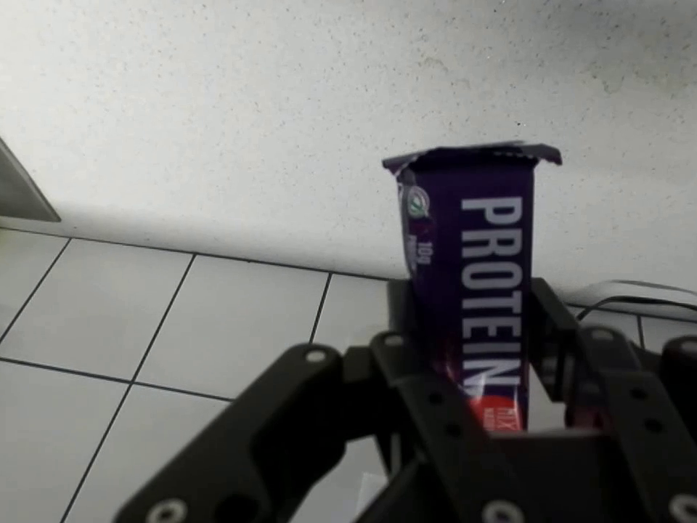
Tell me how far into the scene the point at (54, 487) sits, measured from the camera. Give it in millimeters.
592
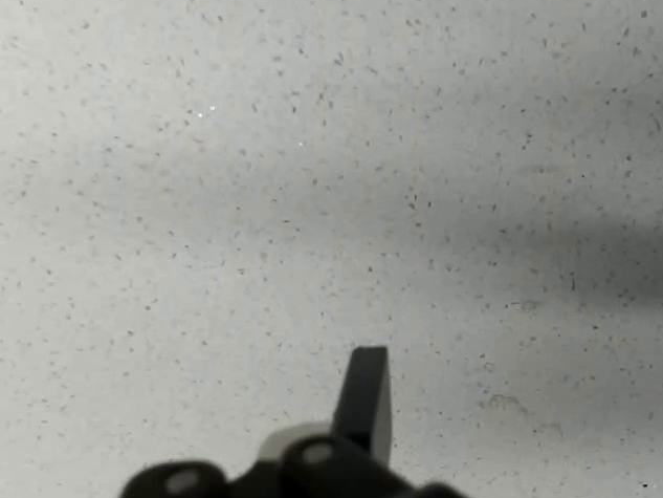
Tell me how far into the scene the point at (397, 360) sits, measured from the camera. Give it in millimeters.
400
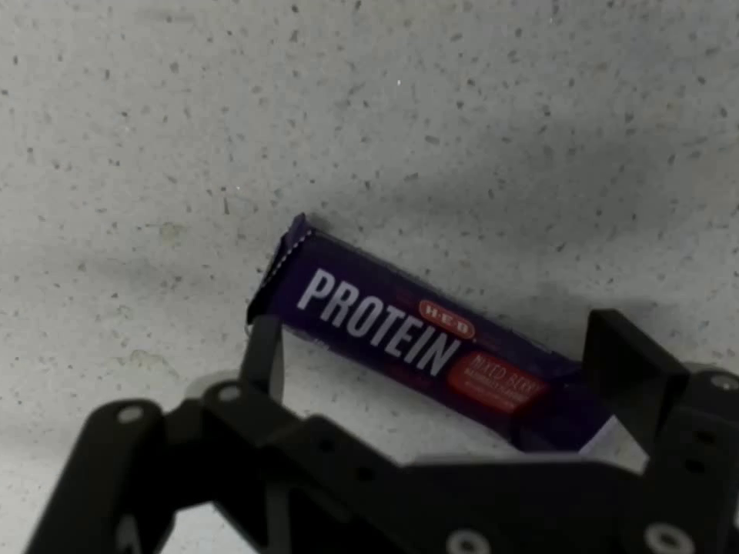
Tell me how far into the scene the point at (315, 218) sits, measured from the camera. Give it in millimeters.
196
